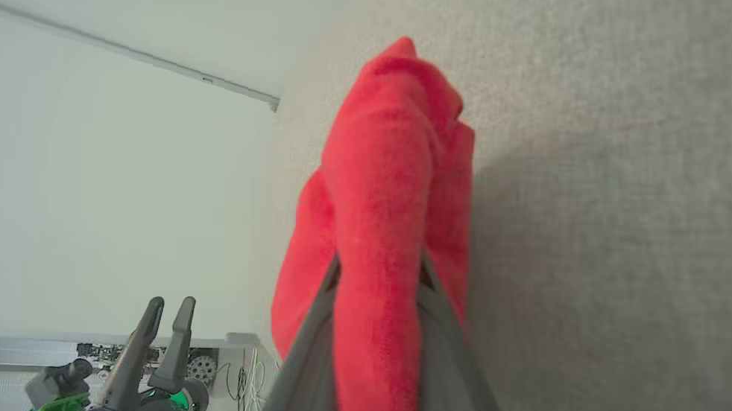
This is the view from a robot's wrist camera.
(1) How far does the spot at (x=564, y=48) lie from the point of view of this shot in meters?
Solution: The depth is 0.116 meters.
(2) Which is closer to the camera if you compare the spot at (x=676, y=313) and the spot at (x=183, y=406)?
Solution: The spot at (x=676, y=313) is closer.
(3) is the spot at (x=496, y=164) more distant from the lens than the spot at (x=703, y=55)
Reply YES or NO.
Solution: YES
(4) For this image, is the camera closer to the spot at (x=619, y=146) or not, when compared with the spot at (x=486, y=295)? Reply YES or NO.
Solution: YES
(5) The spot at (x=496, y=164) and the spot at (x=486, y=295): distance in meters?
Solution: approx 0.048 meters
